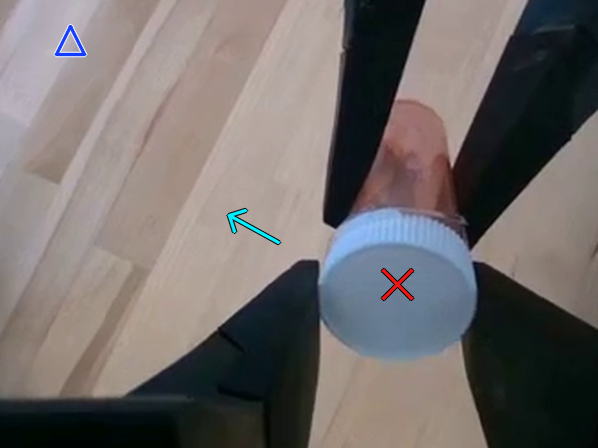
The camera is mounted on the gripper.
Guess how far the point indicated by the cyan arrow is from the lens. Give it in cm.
37
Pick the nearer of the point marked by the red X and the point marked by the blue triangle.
point marked by the red X
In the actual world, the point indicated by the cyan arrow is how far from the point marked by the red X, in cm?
28
